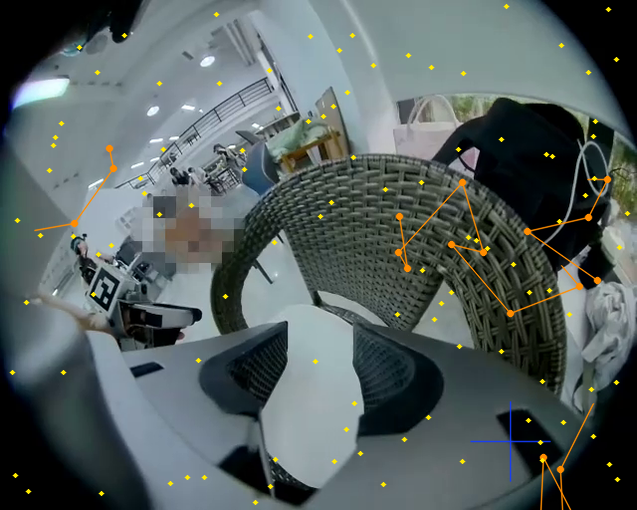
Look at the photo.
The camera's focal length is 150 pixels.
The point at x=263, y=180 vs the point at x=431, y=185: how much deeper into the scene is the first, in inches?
27.7

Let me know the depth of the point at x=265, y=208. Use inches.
10.9

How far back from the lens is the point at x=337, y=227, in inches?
8.7

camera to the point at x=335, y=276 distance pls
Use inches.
11.2

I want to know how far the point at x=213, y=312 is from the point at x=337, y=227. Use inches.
14.3

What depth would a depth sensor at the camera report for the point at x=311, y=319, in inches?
14.0

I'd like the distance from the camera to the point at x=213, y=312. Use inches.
12.8

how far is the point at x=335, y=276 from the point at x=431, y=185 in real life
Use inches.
8.4

